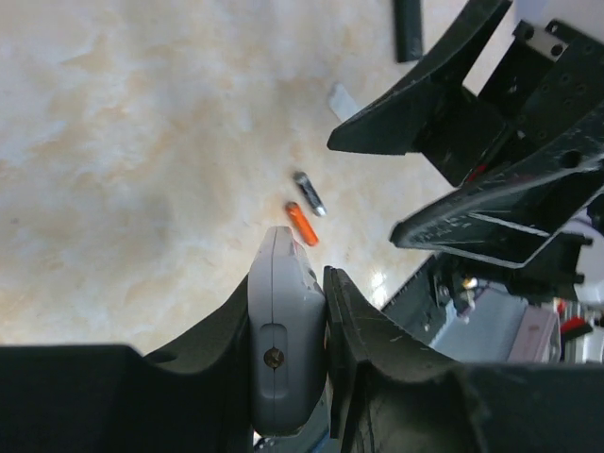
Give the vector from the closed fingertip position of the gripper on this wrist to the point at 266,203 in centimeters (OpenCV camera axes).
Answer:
(-2.5, -3.7, 15.7)

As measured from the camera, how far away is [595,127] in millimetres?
171

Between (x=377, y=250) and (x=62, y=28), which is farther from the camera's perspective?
(x=377, y=250)

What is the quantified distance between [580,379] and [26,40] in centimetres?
23.4

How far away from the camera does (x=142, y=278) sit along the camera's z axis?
0.794 ft

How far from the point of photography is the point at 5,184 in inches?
7.32

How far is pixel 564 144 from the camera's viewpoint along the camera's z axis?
17.6 centimetres

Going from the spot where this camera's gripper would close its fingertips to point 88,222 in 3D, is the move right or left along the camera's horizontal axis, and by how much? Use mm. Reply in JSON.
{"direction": "left", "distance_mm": 113}

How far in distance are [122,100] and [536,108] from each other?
0.219 metres

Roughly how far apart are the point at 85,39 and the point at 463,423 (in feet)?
0.764

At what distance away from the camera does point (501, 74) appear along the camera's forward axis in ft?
0.784

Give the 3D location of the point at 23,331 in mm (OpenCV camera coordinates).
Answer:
(-139, 52, 200)

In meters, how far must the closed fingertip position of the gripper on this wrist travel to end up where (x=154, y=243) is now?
0.130

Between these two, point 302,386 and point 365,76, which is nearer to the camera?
point 302,386

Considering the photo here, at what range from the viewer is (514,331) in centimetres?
84.8

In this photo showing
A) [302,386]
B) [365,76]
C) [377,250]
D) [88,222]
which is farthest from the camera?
[377,250]

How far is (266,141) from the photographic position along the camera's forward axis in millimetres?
298

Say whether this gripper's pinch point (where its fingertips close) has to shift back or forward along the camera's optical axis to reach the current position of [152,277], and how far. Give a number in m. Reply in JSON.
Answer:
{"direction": "forward", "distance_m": 0.098}

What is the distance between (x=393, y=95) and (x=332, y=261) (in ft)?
0.597

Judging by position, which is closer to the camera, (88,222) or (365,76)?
(88,222)

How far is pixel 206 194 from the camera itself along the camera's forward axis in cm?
26.7

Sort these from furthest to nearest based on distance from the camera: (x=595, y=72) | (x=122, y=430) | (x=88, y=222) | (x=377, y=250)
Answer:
(x=377, y=250) > (x=88, y=222) > (x=595, y=72) > (x=122, y=430)

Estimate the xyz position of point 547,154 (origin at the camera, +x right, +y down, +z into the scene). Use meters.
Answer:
(0.107, -0.032, 0.178)

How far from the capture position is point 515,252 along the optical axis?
0.704 ft

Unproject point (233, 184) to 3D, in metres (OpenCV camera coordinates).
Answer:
(-0.047, -0.029, 0.281)

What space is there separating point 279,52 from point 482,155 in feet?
0.520

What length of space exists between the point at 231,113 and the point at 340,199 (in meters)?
0.138
